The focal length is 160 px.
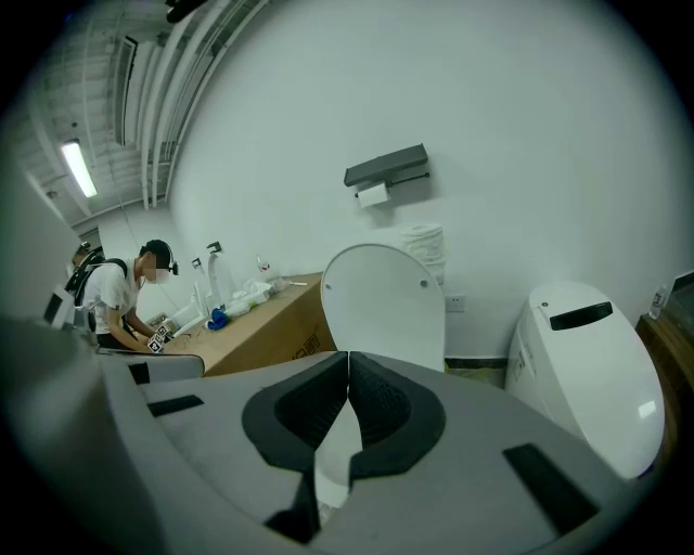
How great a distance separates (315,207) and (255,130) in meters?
0.61

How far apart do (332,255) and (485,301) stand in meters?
0.72

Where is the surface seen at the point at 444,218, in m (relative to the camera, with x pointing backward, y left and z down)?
(-0.524, -0.338, -0.190)

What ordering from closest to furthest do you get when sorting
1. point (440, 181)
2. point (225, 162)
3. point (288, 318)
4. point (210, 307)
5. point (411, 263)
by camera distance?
point (411, 263) → point (440, 181) → point (288, 318) → point (225, 162) → point (210, 307)

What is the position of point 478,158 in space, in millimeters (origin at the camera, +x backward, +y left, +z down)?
(-385, -418, -365)

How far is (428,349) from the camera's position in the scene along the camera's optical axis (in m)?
0.39

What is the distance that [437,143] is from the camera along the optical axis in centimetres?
42.2

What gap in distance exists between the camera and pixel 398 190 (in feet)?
1.82

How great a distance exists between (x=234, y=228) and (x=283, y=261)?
0.58 metres

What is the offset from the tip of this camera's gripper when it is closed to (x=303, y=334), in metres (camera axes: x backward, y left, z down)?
(-0.563, 0.192, 0.218)

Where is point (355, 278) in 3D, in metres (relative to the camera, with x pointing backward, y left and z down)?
(-0.441, -0.016, 0.017)

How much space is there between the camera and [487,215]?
0.45 meters

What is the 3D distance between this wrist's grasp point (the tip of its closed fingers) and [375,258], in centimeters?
30.7

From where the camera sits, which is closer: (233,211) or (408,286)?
(408,286)

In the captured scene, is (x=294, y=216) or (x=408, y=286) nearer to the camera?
(x=408, y=286)

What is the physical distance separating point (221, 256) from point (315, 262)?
76.4cm

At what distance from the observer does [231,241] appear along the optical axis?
1227 mm

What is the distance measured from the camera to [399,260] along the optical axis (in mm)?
365

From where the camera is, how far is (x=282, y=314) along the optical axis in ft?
1.95

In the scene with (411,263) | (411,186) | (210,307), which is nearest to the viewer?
(411,263)

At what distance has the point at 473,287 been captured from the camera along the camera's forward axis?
0.57 metres

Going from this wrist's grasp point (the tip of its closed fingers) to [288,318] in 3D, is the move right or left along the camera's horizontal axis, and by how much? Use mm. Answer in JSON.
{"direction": "left", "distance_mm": 232}

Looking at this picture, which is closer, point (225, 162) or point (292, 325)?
point (292, 325)

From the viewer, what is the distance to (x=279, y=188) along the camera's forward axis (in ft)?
2.53

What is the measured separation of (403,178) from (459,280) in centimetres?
44.5

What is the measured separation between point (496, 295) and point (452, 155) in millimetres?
552

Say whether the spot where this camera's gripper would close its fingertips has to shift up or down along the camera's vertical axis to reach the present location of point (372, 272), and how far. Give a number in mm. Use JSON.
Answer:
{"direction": "up", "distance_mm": 51}
